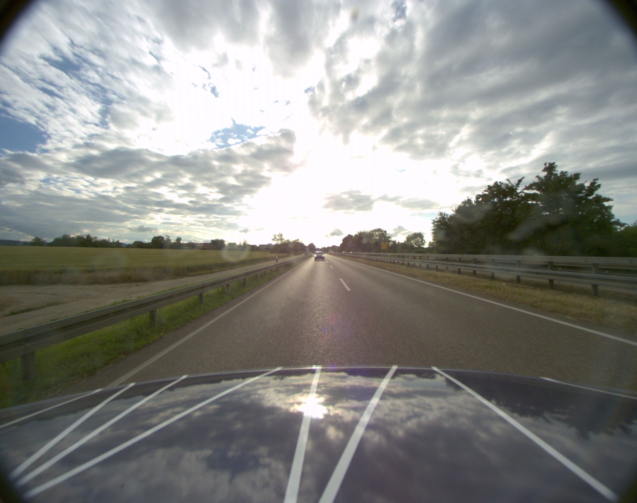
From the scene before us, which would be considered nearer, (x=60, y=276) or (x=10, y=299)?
(x=10, y=299)

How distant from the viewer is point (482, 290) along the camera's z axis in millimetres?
8315

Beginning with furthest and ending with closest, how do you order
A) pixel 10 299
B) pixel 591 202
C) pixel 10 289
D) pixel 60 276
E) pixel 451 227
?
pixel 451 227
pixel 591 202
pixel 60 276
pixel 10 289
pixel 10 299

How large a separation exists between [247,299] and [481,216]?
28.7m

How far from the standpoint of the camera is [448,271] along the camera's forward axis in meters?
14.7

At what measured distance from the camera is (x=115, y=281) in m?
16.4

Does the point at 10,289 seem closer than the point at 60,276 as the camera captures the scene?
Yes

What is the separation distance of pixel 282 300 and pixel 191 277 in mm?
16663

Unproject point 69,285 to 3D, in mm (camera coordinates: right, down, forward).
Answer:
(-17546, 2213, 15685)

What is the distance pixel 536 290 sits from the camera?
342 inches

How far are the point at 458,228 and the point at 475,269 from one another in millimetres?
22990

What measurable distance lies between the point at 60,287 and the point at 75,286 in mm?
776

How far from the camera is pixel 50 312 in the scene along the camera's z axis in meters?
9.55

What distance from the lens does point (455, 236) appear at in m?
33.4

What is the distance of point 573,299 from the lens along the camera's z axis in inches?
272

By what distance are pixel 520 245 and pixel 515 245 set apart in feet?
1.37

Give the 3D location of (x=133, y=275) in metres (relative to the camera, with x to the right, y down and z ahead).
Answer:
(-14.60, 1.66, 17.50)

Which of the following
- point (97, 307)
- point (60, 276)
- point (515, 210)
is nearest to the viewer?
point (97, 307)

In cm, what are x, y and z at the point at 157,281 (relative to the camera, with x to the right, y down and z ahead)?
(-1304, 220, 1795)

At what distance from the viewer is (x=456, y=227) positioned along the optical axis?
31667 millimetres

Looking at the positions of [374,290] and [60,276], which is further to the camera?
[60,276]

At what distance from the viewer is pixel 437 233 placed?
3725cm

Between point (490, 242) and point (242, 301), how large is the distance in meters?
30.5
